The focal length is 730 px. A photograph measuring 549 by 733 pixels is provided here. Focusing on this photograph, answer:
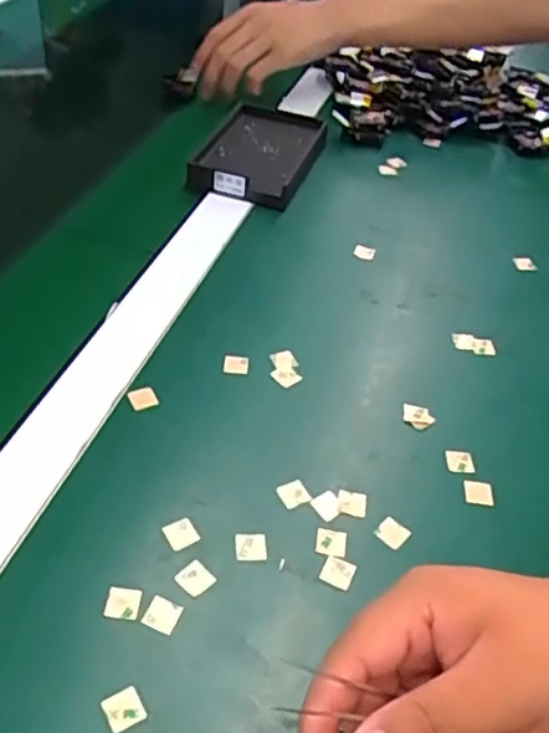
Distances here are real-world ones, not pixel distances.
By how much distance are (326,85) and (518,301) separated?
381 millimetres

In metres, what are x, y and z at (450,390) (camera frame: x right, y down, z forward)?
(0.115, 0.016, 0.477)

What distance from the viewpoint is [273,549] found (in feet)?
1.24

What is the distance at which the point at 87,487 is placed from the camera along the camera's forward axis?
0.40 metres

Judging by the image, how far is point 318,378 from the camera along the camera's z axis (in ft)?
1.56

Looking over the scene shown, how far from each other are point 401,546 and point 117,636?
6.04 inches

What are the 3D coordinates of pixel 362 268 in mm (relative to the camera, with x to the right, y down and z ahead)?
(68, -75, 564)

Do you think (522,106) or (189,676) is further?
(522,106)

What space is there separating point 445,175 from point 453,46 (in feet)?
0.64

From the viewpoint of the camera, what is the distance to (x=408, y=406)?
46.0 cm

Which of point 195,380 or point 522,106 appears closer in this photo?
point 195,380

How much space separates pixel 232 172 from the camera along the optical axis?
615 millimetres

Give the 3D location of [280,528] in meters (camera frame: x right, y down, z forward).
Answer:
(0.003, 0.087, 0.389)

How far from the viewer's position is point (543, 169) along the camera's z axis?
0.73 metres

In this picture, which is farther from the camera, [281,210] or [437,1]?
[437,1]

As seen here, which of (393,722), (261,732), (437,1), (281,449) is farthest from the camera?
(437,1)

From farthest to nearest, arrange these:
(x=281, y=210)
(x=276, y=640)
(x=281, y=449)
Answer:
(x=281, y=210) > (x=281, y=449) > (x=276, y=640)

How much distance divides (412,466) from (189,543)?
0.457 ft

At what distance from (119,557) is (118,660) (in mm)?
53

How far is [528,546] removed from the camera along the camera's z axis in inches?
15.60

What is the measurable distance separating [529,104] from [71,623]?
70.5 centimetres

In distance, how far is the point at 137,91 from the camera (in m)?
1.69

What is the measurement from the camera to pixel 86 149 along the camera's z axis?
1616mm
